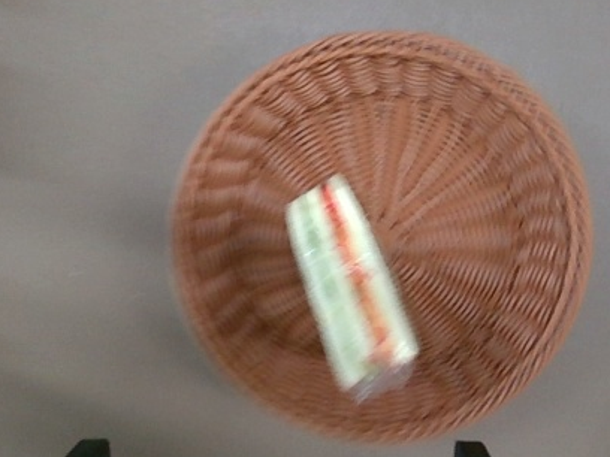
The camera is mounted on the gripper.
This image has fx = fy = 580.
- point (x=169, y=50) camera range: 45.0 cm.
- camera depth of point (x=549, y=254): 40.7 cm.
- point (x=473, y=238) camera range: 43.6 cm.
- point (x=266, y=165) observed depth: 44.2 cm.
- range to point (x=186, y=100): 45.5 cm.
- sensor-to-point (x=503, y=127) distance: 40.2 cm.
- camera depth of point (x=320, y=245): 39.7 cm.
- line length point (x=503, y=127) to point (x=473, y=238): 8.5 cm.
